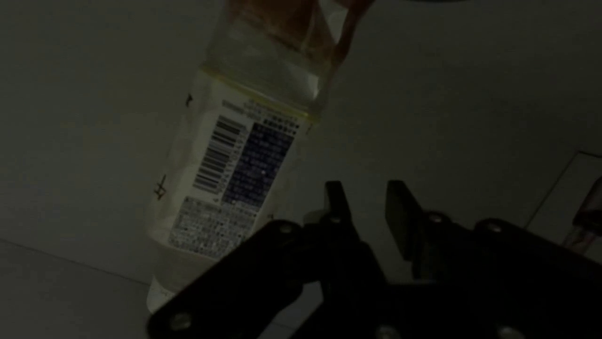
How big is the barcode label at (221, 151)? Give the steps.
Real span ≈ 3.5 cm
Edge pixels: (207, 191), (233, 121)
Span in pixels = √((233 − 207)² + (191 − 121)²) = 75 px
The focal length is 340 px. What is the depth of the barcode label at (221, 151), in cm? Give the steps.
Depth = focal length × real span ÷ span in pixels = 340 × 3.5 ÷ 75 = 15.9 cm
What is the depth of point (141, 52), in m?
0.304
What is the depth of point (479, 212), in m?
0.425
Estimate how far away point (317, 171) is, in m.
0.375
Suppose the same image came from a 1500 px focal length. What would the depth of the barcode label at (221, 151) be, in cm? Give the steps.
Depth = focal length × real span ÷ span in pixels = 1500 × 3.5 ÷ 75 = 70.0 cm
